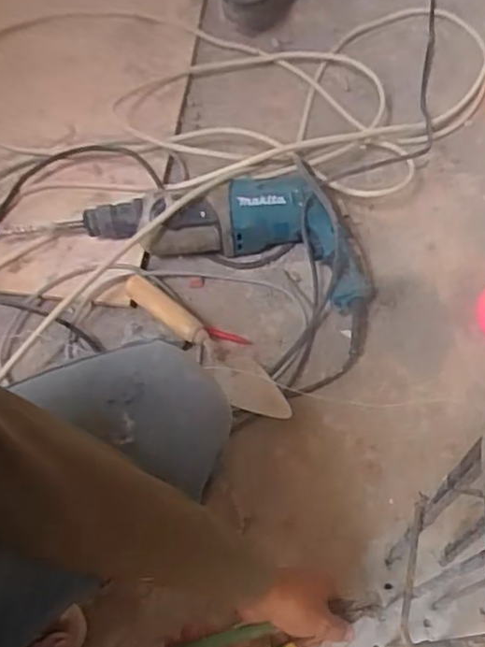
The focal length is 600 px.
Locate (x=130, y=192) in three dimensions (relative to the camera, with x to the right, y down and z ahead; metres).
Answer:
(-0.148, -0.166, 0.954)

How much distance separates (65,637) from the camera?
0.640 metres

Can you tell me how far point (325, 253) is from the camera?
2.810 ft

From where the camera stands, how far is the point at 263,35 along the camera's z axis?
1112mm

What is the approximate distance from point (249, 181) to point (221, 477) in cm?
40.4

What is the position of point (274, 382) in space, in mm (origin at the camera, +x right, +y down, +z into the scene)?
(45, 84, 799)

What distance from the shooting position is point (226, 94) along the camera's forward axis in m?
1.076

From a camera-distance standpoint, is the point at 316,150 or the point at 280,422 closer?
the point at 280,422

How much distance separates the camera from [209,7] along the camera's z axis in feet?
3.657

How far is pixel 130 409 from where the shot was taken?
0.476 m

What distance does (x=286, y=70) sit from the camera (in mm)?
1085

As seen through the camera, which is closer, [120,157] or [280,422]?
[280,422]

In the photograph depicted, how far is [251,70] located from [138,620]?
856mm

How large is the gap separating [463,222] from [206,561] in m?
0.690

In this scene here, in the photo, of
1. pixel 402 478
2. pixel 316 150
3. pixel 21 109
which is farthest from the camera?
pixel 21 109

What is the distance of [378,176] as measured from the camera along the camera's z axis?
0.967 metres

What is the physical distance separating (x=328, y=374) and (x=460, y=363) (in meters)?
0.179

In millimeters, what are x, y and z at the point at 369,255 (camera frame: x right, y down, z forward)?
(188, -87, 904)

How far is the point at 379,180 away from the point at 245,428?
1.448ft

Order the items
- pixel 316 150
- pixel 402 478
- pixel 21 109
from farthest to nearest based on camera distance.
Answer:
pixel 21 109, pixel 316 150, pixel 402 478

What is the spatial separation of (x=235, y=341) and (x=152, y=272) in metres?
0.154

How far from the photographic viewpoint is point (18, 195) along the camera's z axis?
97.6 cm
